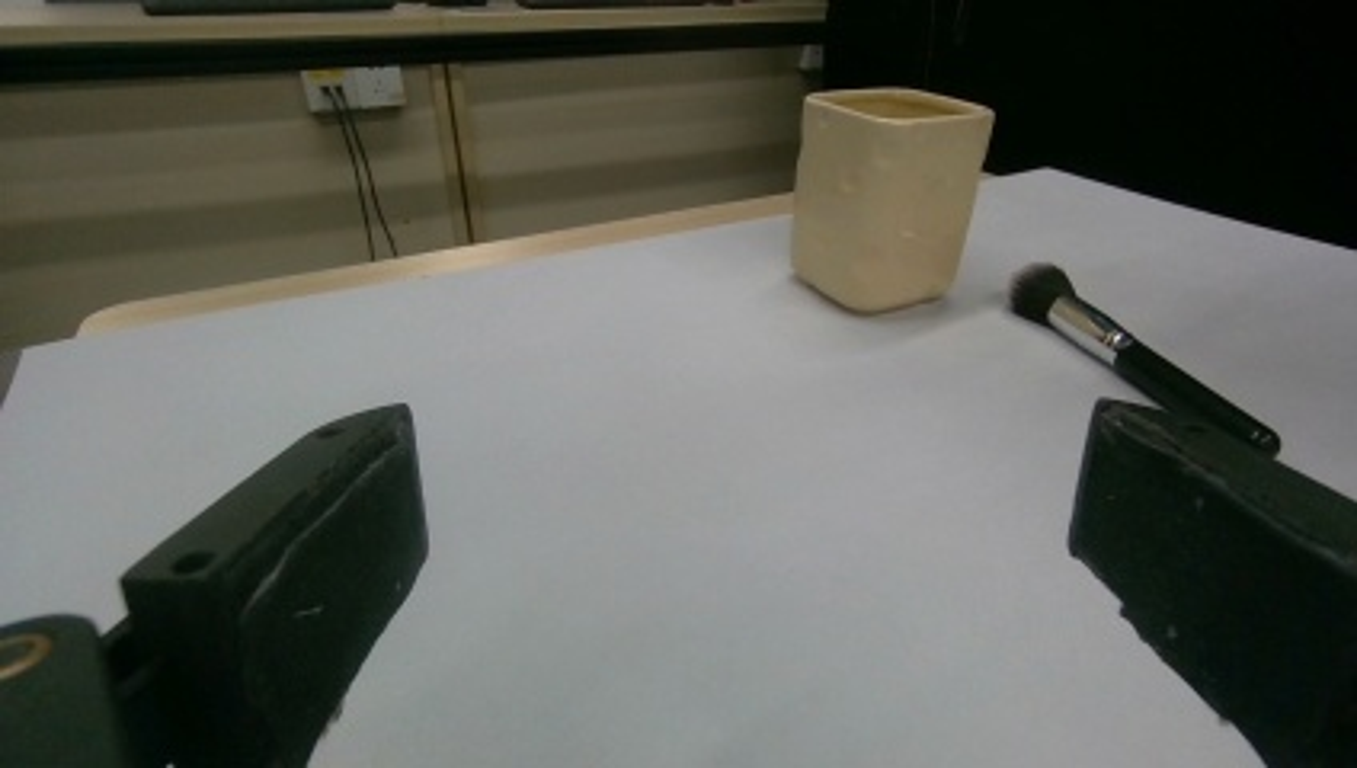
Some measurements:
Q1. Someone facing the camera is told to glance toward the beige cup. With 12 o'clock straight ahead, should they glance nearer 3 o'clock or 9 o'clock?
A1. 9 o'clock.

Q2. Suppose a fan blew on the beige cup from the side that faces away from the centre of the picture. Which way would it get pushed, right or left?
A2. Left.

